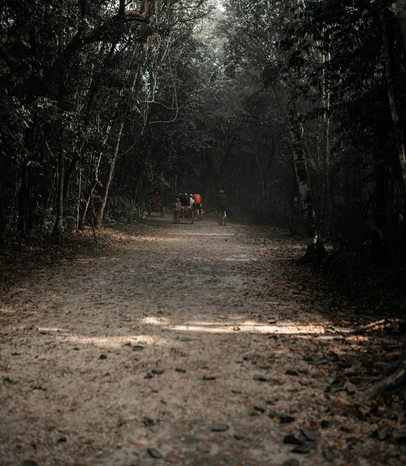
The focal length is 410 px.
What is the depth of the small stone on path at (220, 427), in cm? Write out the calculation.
Edges: (209, 427), (229, 427)
Physical span ≈ 15.6 cm
Apparent span = 229 - 209 = 20 px
Distance from the camera = focal length * physical span / apparent span = 410 * 15.6 / 20 = 319.8 cm
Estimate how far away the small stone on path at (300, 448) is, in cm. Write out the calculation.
Edges: (291, 450), (310, 449)
Physical span ≈ 13.5 cm
Apparent span = sqrt((310 - 291)^2 + (450 - 449)^2) = 19 px
Distance from the camera = focal length * physical span / apparent span = 410 * 13.5 / 19 = 291.3 cm
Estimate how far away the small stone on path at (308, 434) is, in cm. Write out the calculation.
Edges: (300, 431), (316, 437)
Physical span ≈ 12.8 cm
Apparent span = sqrt((316 - 300)^2 + (437 - 431)^2) = 17 px
Distance from the camera = focal length * physical span / apparent span = 410 * 12.8 / 17 = 308.7 cm
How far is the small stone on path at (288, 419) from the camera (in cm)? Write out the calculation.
Edges: (279, 419), (294, 419)
Physical span ≈ 12.6 cm
Apparent span = 294 - 279 = 15 px
Distance from the camera = focal length * physical span / apparent span = 410 * 12.6 / 15 = 344.4 cm
